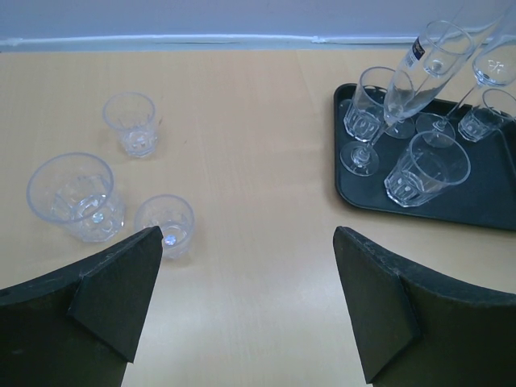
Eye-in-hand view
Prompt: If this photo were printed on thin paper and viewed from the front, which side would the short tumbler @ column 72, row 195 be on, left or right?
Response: Left

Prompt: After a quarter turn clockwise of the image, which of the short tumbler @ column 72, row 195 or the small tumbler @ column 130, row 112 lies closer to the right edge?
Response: The small tumbler

